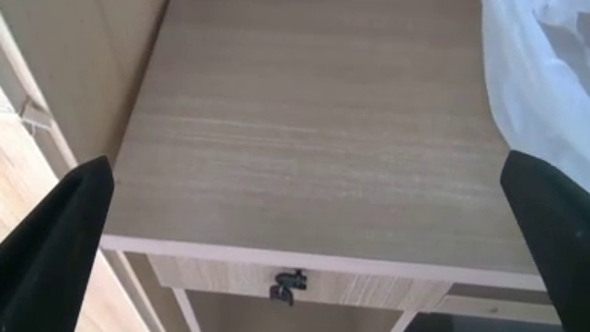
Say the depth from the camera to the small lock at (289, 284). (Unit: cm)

approximately 43.1 cm

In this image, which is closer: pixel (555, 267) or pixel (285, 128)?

pixel (555, 267)

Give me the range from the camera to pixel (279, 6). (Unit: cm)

approximately 56.5 cm

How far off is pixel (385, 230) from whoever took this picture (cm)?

approximately 40.4 cm

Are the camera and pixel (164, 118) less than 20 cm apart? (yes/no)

no

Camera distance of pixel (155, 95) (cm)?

approximately 47.6 cm

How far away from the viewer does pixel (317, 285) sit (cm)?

approximately 47.5 cm

